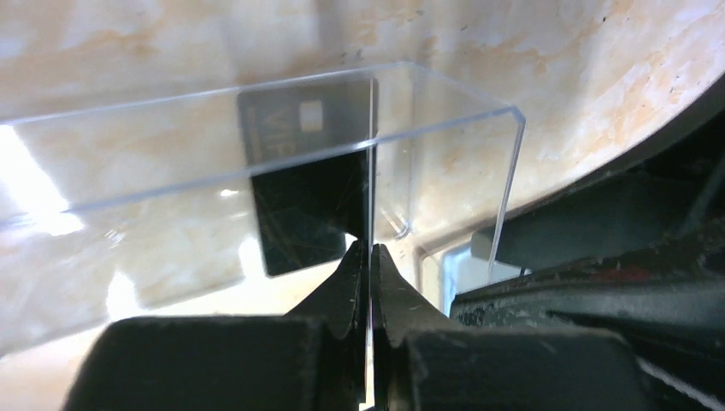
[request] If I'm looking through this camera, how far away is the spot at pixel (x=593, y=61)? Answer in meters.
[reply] 0.189 m
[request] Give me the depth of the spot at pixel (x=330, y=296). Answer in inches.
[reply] 3.5 in
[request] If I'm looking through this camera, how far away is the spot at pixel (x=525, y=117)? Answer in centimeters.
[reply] 19.1 cm
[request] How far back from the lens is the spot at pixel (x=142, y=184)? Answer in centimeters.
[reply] 13.4 cm
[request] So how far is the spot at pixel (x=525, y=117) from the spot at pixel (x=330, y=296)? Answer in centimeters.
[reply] 15.2 cm
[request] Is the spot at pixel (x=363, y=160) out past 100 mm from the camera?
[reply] yes
